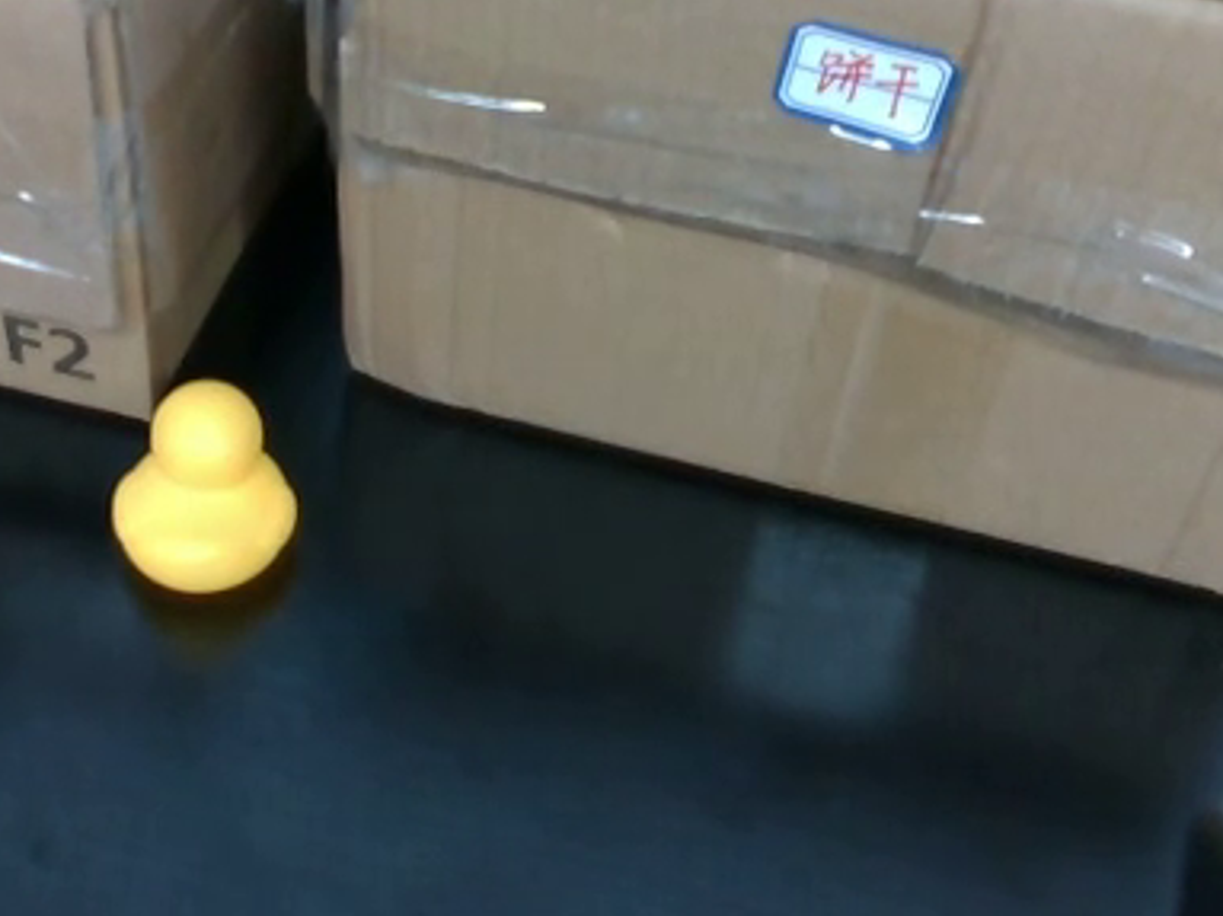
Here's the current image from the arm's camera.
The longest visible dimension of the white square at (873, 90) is 4 centimeters.
